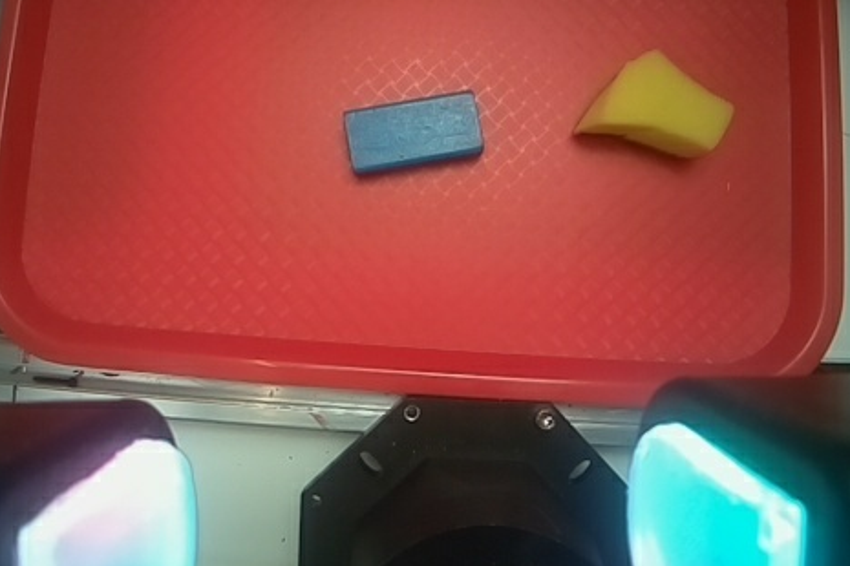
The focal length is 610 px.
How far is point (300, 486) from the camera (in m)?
0.282
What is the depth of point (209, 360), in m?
0.279
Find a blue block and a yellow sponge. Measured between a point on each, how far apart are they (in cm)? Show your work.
Blue block: at (428, 130), depth ≈ 28.0 cm
Yellow sponge: at (651, 104), depth ≈ 26.6 cm
Difference across the image ≈ 10.0 cm
Depth difference = 28.0 − 26.6 = 1.4 cm
Distance = √(difference across the image² + depth difference²) = √(10.0² + 1.4²) = 10.1 cm
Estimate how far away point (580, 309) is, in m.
0.289
